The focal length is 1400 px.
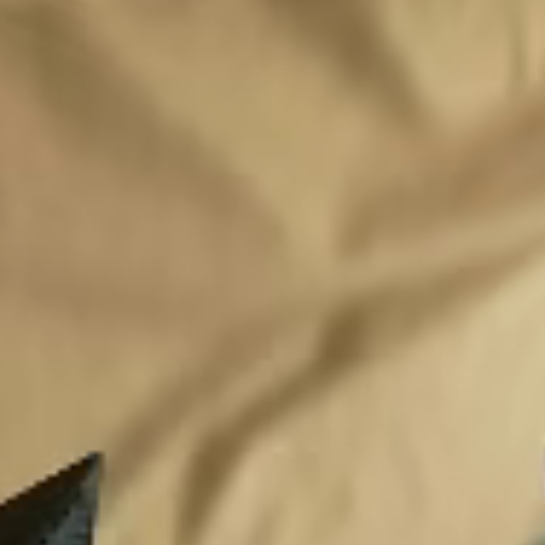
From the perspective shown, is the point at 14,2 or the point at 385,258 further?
the point at 385,258

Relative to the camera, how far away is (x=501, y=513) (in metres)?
0.472

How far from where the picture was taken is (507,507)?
473 mm

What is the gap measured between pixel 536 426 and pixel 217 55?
8.69 inches

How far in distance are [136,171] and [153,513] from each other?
0.294 ft

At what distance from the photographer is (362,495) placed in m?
0.400

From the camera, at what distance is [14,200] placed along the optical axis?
27.3 centimetres

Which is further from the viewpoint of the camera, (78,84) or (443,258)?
(443,258)

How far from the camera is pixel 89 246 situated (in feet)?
0.955

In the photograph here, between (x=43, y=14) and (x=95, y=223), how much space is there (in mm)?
47

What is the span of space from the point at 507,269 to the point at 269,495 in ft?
0.341

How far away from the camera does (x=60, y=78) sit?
0.271m

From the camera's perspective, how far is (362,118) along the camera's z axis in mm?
343

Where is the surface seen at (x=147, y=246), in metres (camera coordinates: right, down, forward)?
(-0.027, -0.006, 0.303)

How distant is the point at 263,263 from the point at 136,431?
50 mm

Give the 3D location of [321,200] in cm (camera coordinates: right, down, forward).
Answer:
(1.2, -1.8, 34.2)

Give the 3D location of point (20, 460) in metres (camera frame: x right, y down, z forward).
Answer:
(-0.054, 0.040, 0.298)

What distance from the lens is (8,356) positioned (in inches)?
11.23

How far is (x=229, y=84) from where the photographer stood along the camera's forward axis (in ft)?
1.000

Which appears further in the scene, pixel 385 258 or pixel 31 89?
pixel 385 258

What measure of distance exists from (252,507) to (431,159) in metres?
0.103
